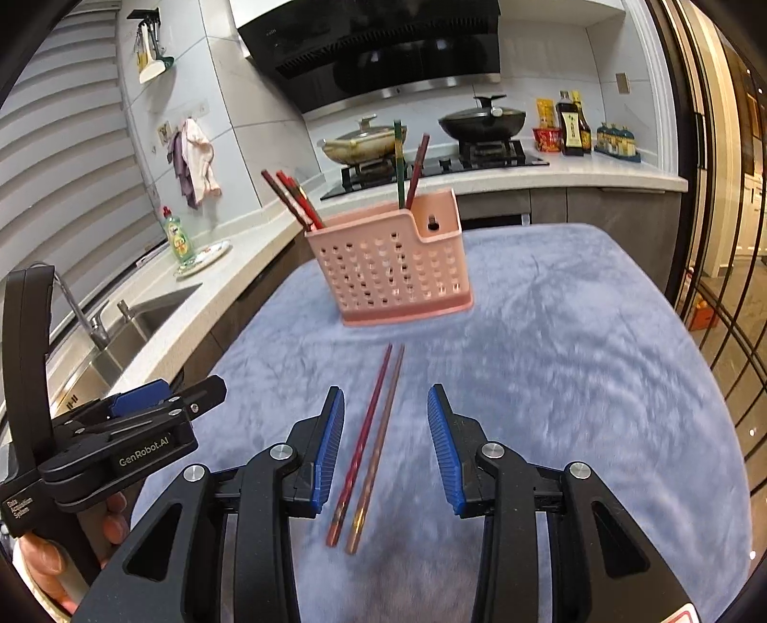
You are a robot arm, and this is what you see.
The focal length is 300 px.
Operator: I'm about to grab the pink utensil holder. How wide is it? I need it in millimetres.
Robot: 178mm
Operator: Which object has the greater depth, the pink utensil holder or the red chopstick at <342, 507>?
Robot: the pink utensil holder
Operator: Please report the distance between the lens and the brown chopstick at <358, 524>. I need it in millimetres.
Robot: 195mm
